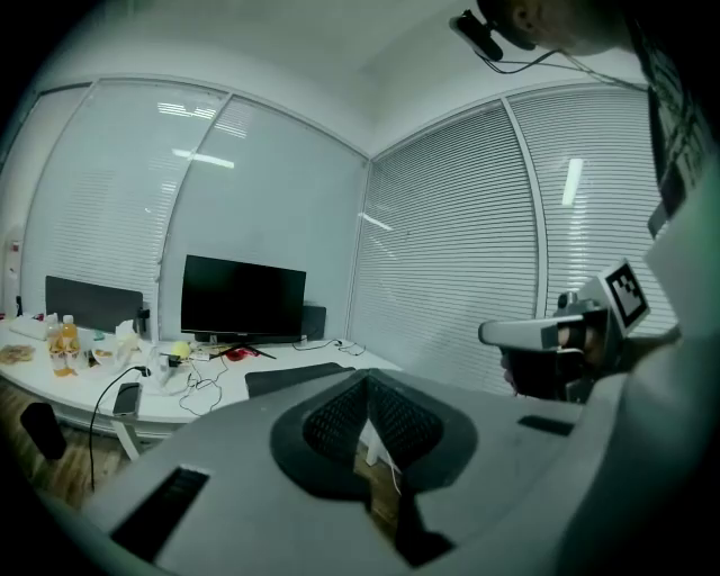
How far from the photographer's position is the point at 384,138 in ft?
4.015

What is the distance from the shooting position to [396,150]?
3.590 ft

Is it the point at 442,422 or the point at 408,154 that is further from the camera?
the point at 408,154

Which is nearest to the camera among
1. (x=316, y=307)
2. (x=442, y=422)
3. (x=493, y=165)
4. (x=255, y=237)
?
(x=442, y=422)

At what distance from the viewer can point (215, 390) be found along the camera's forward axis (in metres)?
0.405

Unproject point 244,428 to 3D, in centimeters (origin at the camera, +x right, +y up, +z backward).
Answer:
(-4.1, -5.0, -4.3)

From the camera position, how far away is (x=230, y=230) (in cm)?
76.7

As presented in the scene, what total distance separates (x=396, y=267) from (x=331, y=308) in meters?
0.552

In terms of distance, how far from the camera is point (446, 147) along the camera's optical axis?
792 mm

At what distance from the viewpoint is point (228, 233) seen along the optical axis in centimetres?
76.7

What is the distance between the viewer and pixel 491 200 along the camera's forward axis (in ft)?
2.067

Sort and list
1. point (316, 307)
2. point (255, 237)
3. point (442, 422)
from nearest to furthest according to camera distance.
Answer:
point (442, 422)
point (255, 237)
point (316, 307)

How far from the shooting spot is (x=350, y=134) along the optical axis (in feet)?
3.920

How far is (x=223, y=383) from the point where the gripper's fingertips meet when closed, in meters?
0.677

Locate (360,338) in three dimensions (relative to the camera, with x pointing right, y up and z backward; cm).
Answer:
(-0.8, -36.1, -118.1)

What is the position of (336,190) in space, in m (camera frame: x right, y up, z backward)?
(-0.186, 0.729, -1.170)

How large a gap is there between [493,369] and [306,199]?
1.392 m

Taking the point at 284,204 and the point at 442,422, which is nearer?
the point at 442,422

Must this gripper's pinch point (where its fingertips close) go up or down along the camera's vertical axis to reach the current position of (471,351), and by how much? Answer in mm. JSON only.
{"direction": "down", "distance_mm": 231}

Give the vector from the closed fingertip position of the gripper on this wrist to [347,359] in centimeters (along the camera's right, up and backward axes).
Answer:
(-9.2, -35.9, -81.5)

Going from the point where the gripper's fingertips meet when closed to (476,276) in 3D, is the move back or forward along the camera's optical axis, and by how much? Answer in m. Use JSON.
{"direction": "forward", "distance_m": 0.567}

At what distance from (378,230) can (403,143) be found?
2.346ft

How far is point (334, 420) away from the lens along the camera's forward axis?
0.067 m

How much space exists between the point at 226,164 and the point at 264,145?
279mm

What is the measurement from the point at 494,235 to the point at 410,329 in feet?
2.064

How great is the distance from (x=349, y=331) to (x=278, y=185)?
1.129 meters

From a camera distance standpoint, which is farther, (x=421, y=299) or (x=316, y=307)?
(x=316, y=307)
